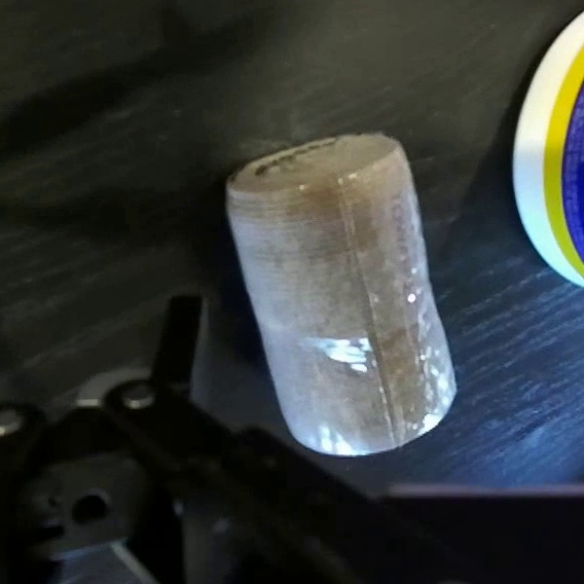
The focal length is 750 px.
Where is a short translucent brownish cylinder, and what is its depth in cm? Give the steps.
Position in the image: (342, 301)
Opposite edges: (307, 143), (381, 452)
Size in the image = sqrt((381 - 307)^2 + (452 - 143)^2) = 318 px
Real size ≈ 8.7 cm
Distance from the camera = focal length * real size / size in the image = 750 * 8.7 / 318 = 20.5 cm
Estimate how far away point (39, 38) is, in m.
0.193
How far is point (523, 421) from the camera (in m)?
0.282
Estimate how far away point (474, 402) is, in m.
0.272
